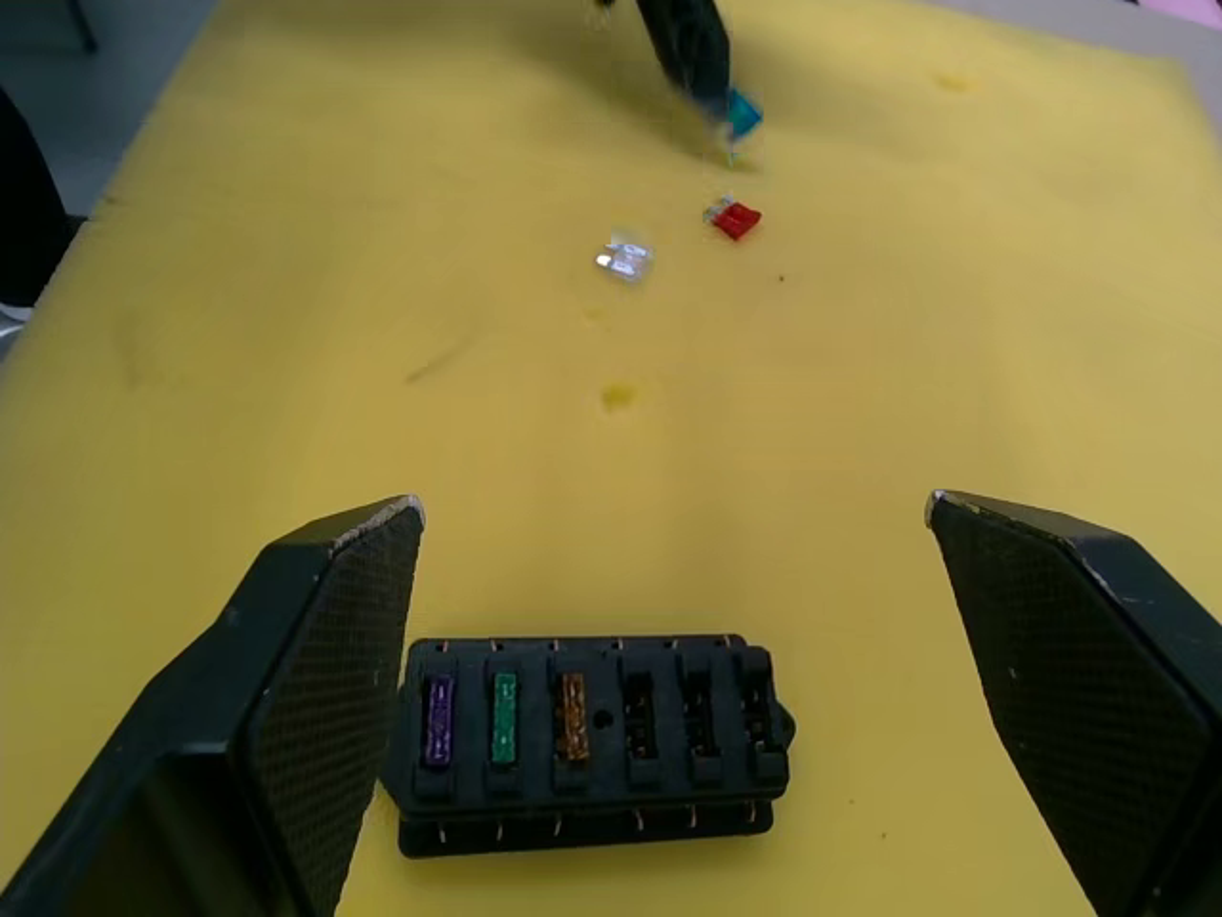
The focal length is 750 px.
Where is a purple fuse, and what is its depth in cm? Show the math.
Location: (440, 734)
Edge pixels: (437, 767), (440, 675)
Span in the image = √((440 − 437)² + (767 − 675)²) = 92 px
Physical span ≈ 1.9 cm
Depth = focal length × physical span / span in the image = 750 × 1.9 / 92 = 15.5 cm
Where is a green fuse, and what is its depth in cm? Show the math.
Location: (506, 682)
Edge pixels: (502, 765), (505, 673)
Span in the image = √((505 − 502)² + (765 − 673)²) = 92 px
Physical span ≈ 1.9 cm
Depth = focal length × physical span / span in the image = 750 × 1.9 / 92 = 15.5 cm
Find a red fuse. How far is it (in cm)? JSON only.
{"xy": [732, 218], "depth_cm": 30.0}
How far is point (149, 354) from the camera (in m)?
0.221
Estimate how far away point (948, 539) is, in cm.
10.0
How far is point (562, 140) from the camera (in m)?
0.303
